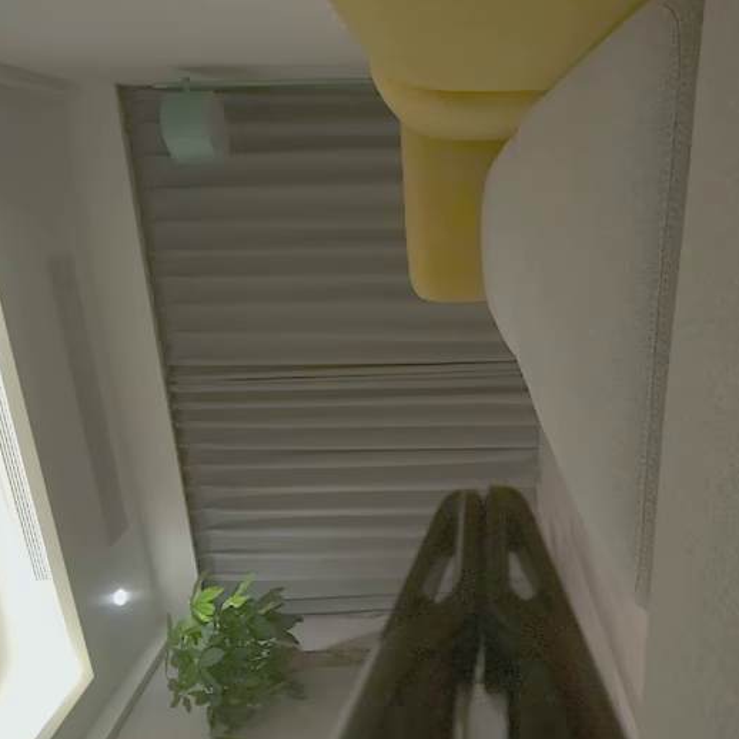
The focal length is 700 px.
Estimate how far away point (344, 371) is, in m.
3.80
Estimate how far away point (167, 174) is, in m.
3.45
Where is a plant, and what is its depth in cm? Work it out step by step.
Location: (230, 649)
Opposite edges: (172, 699), (285, 612)
Apparent size = √((285 − 172)² + (699 − 612)²) = 143 px
Physical size ≈ 72.3 cm
Depth = focal length × physical size ÷ apparent size = 700 × 72.3 ÷ 143 = 353.9 cm
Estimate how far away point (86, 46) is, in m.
2.41
